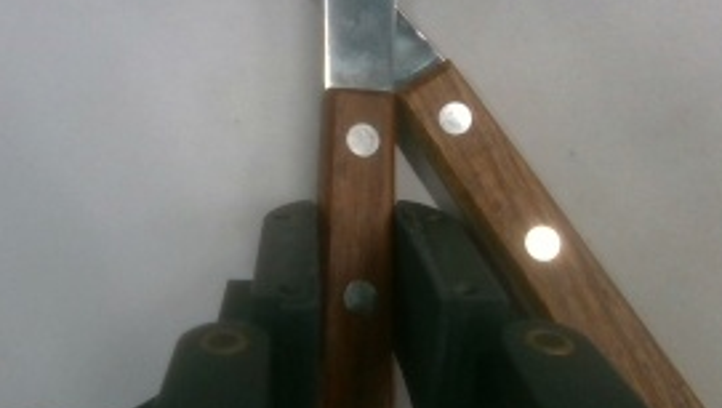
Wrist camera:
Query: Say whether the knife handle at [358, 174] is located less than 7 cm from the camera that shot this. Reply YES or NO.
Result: NO
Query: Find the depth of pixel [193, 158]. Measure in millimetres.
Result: Approx. 113 mm
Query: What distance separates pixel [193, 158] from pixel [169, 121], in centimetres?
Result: Approx. 0.9 cm
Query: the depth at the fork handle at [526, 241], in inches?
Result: Approx. 4.2 in
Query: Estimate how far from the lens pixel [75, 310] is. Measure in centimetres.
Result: Approx. 10.8 cm
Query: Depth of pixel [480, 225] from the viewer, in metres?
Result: Approx. 0.108 m
